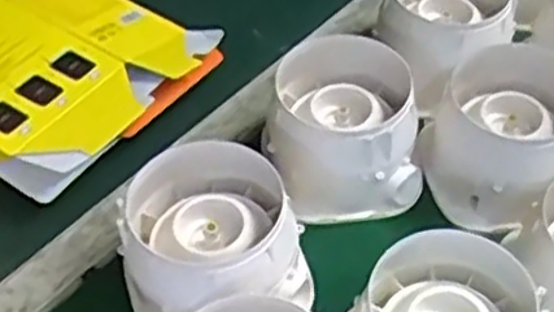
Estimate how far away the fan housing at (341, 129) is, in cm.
72.9
